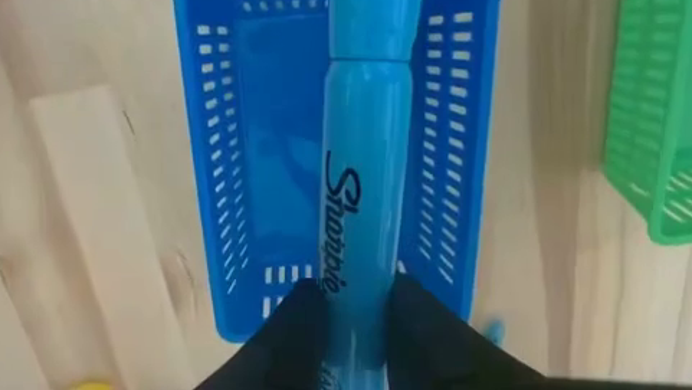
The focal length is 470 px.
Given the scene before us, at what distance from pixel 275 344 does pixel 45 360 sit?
274 millimetres

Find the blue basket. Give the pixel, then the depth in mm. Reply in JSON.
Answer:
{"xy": [216, 127], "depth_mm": 194}

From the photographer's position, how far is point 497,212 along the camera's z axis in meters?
0.26

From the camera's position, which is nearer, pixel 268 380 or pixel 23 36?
pixel 268 380

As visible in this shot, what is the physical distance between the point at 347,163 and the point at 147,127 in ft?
0.59

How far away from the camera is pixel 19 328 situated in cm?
25.6

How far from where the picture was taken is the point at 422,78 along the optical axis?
23.0 cm

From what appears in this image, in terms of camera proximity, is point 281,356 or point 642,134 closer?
point 281,356

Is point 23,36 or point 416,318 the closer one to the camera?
point 416,318

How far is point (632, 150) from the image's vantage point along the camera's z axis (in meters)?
0.23

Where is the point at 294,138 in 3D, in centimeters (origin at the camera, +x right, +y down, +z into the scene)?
(-2.7, -2.8, 23.5)

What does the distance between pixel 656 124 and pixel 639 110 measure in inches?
0.58

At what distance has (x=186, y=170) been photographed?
0.778 feet

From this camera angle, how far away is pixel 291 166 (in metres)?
0.24

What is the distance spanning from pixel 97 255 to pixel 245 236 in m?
0.09

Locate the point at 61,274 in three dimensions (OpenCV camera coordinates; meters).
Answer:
(-0.162, 0.045, 0.248)

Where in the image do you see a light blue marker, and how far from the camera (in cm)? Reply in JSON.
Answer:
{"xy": [366, 171], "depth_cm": 8.3}

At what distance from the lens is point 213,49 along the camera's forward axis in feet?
0.62

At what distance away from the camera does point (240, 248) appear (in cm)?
23.0
